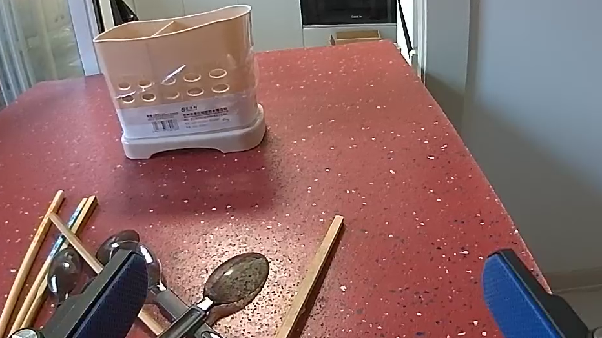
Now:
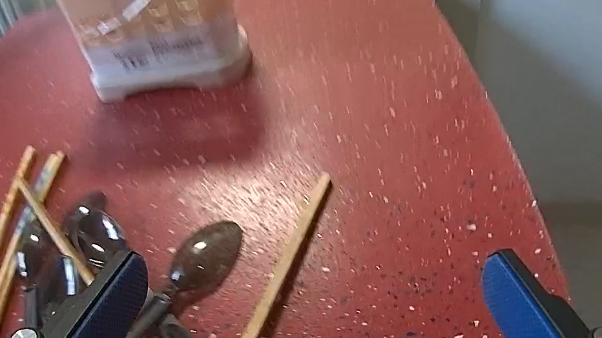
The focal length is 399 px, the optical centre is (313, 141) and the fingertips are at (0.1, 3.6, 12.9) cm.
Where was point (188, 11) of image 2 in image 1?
[218, 82]
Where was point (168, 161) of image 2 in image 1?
[196, 208]
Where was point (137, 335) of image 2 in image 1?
out of view
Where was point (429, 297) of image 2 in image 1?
[432, 305]
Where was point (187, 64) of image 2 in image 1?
[212, 128]
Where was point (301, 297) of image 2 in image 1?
[323, 309]
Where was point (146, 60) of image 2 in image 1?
[176, 123]
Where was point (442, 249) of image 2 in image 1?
[440, 270]
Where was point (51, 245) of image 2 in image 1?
[84, 269]
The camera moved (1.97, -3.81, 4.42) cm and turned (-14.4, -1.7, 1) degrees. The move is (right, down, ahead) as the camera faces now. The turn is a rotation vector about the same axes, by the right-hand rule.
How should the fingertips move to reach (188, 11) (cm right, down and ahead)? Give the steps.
Match in image 1: (218, 82)
Lens distortion: too large to triangulate
Depth by eye ≈ 28.9 cm
Right of the camera ≈ -9.8 cm
Down from the camera ≈ -10.1 cm
From the fingertips = (right, down, depth) - fingertips = (-9.8, -10.1, 28.9) - (0.1, 3.6, 12.9) = (-9.9, -13.7, 16.0) cm
If I closed now, would that point be between the fingertips? no
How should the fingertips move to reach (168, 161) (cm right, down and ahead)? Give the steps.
Match in image 1: (196, 208)
Lens distortion: small
Corrected for the turn = (196, 208) rotated by (14.4, 1.7, -1) degrees = (210, 109)
Parallax in y = 109 - 161 = -52 px
Pixels from centre = 109 - 141 = -32 px
Depth = (focal length · move down - pixels from centre · move ahead) / parallax = (399 · (-3.81) - (-32) · 4.42) / (-52) = (-1520.19 - (-141.44)) / (-52) = -1378.75 / (-52) = 26.5 cm
Right of the camera ≈ -10.1 cm
Down from the camera ≈ 1.4 cm
From the fingertips = (right, down, depth) - fingertips = (-10.1, 1.4, 26.5) - (0.1, 3.6, 12.9) = (-10.2, -2.2, 13.6) cm
If I closed now, would that point be between the fingertips? no
